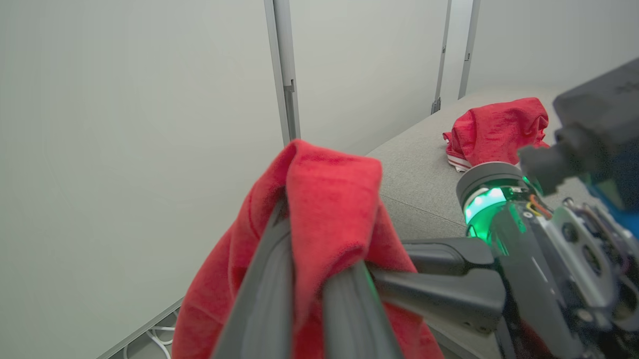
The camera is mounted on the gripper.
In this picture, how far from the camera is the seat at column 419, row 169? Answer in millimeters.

approx. 503 mm

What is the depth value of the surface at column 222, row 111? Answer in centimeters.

approx. 55.8 cm

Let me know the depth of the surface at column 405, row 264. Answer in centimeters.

approx. 11.2 cm

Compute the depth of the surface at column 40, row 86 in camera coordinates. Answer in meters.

approx. 0.335 m

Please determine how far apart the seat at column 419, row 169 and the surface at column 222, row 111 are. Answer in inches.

approx. 16.7 in

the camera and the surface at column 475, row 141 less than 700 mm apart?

yes

